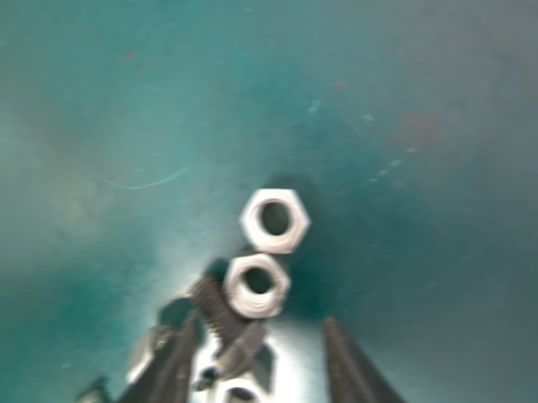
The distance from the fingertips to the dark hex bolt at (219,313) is 1.4 cm.
